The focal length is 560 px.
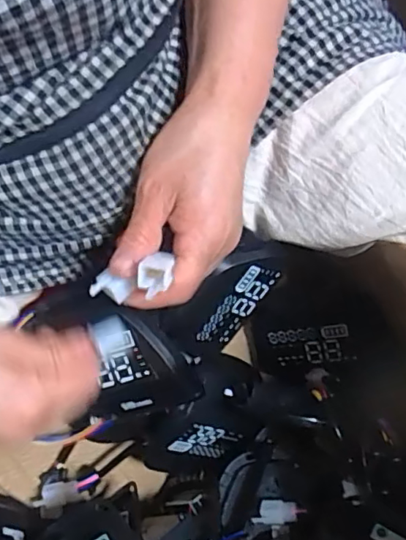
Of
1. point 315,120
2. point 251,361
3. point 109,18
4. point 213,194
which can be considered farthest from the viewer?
point 251,361

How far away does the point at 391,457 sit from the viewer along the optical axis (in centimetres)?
39.8

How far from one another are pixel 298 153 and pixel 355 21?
99 millimetres

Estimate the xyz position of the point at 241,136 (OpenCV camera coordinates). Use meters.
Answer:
(0.024, -0.078, 0.348)

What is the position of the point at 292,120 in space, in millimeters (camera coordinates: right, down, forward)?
(60, -97, 387)

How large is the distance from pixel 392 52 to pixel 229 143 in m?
0.14

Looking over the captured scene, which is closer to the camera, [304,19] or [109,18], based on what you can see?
[109,18]

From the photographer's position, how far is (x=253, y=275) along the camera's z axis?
41.8 centimetres

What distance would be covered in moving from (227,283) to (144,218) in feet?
0.33

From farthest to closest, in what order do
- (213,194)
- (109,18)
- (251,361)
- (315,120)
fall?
(251,361)
(315,120)
(213,194)
(109,18)

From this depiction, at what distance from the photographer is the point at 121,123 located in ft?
1.11

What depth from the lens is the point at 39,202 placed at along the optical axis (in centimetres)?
35.5

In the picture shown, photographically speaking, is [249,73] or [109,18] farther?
[249,73]

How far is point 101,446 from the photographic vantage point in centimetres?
53.7

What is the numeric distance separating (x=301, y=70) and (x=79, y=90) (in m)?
0.15

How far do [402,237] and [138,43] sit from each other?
7.57 inches

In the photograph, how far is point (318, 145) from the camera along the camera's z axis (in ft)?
1.25

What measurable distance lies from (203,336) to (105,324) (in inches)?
4.31

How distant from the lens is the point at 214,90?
33.9 centimetres

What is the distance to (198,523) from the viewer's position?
0.47 metres

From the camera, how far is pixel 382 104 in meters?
0.37

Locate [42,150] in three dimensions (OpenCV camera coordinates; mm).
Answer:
(-91, -67, 341)
